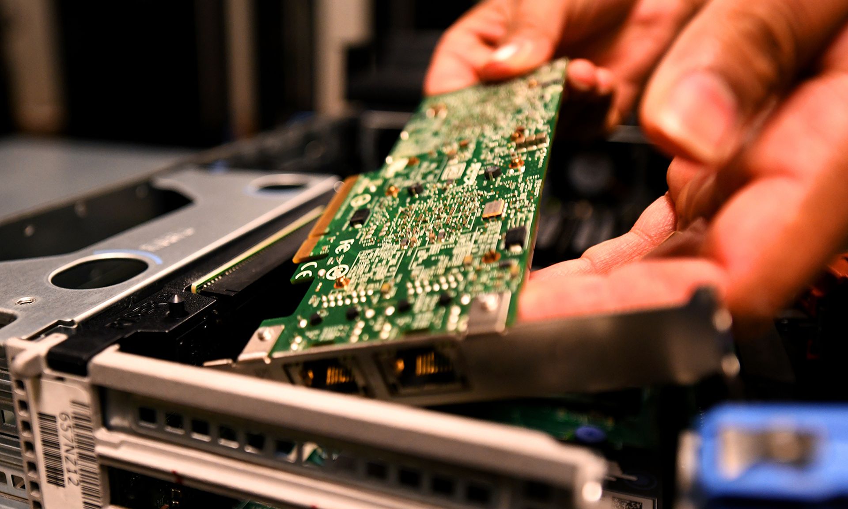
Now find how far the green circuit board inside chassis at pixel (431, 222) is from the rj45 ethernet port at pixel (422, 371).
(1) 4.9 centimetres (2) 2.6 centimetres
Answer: 1
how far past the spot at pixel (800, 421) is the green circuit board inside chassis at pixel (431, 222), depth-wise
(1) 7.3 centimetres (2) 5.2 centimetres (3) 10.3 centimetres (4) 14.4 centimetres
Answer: 1
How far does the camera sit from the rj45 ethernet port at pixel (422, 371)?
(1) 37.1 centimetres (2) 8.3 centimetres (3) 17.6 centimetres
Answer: 3
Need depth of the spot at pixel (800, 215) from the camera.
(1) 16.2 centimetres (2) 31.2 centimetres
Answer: 1
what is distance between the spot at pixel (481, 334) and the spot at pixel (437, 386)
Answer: 1.6 centimetres
